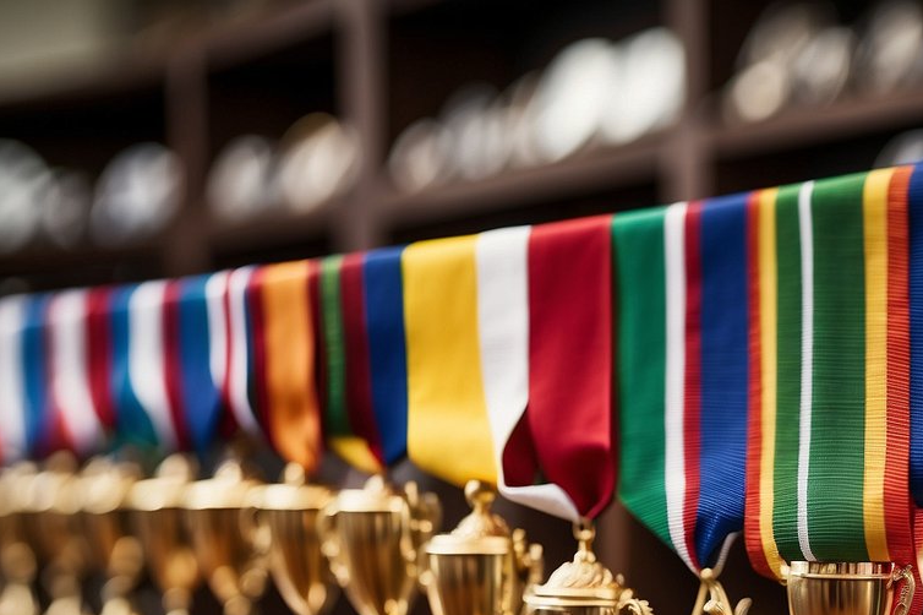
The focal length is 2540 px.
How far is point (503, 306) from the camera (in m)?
1.229
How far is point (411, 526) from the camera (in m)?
1.308
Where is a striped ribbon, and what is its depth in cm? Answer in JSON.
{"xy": [684, 371], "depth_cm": 114.5}
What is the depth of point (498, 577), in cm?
121.8
